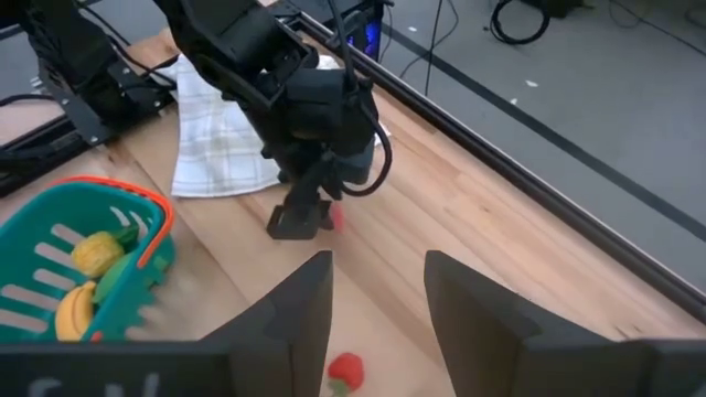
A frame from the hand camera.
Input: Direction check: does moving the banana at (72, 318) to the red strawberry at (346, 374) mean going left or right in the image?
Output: Right
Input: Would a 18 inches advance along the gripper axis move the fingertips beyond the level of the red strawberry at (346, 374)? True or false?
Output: True
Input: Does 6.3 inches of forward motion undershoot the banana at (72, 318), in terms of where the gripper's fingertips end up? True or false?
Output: True
